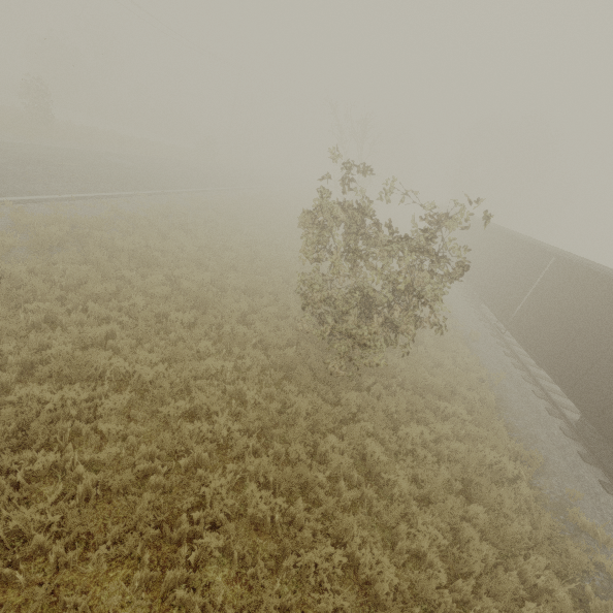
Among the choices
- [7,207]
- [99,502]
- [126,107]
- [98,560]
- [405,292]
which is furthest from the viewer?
[126,107]

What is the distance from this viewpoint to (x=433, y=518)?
6257 millimetres

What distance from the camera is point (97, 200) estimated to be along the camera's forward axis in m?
15.4

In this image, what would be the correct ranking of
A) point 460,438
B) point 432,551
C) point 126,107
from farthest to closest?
1. point 126,107
2. point 460,438
3. point 432,551

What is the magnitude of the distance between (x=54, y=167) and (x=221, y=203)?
8.98m

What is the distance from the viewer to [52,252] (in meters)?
10.4

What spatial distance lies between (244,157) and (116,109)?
18744 mm

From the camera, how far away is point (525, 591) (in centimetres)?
566

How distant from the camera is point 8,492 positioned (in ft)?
14.2

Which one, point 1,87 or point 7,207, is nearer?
point 7,207

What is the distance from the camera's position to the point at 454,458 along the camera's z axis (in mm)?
8165

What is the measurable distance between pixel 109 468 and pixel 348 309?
602 cm

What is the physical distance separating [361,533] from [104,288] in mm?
8600

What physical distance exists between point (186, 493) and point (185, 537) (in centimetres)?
58

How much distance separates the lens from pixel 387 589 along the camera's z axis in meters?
4.81

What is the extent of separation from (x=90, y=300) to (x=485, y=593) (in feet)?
34.0

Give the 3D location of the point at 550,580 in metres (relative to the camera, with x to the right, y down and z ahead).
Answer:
(4.59, 5.15, 6.00)

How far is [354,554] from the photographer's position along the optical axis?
5.32 m

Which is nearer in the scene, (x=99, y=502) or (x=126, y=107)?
(x=99, y=502)

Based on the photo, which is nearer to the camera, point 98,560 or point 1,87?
point 98,560
